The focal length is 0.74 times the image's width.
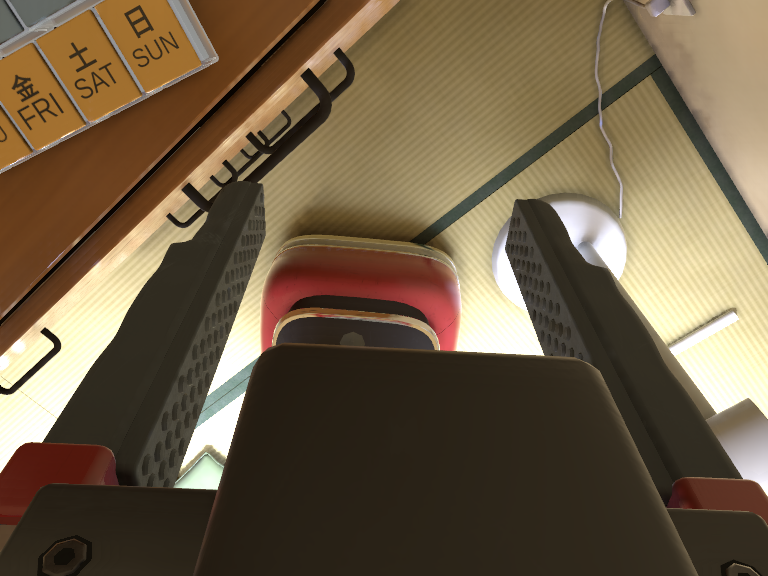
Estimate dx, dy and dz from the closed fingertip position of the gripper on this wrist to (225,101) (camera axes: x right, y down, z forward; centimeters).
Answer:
(-8.8, -8.2, 14.8)

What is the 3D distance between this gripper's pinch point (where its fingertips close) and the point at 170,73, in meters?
0.149

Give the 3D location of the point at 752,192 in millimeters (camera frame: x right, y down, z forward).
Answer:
(782, -203, 1219)

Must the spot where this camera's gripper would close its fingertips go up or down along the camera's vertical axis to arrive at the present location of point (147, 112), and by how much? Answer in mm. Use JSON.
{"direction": "up", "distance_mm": 67}

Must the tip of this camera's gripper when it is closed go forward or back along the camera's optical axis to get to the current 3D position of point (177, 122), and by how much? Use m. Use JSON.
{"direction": "forward", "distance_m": 0.122}

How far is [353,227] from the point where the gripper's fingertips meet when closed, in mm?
1218

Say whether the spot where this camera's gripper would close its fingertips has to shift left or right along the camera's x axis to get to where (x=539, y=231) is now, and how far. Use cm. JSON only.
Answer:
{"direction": "right", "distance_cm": 3.9}

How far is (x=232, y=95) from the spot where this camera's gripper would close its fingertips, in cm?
17.8

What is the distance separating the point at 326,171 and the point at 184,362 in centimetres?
125.6

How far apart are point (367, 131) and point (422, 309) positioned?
41.6cm

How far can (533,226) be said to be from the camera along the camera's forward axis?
5.87 inches

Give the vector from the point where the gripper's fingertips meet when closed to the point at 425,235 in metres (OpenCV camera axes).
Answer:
(0.098, -0.105, 1.210)

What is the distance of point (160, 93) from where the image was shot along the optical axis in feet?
0.928

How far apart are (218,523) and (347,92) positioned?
1.280 metres

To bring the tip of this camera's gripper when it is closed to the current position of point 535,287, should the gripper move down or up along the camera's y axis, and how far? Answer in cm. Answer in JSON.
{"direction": "down", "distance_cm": 2.1}

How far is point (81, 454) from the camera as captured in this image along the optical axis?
7.5cm

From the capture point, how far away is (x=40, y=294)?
362mm

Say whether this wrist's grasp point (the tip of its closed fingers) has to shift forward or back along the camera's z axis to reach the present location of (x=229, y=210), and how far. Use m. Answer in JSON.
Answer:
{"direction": "back", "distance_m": 0.024}

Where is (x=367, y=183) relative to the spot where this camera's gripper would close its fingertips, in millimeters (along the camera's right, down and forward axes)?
(-39, -221, 1159)

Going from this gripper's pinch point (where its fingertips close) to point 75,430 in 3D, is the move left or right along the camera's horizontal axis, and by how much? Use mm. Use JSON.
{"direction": "left", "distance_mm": 45}
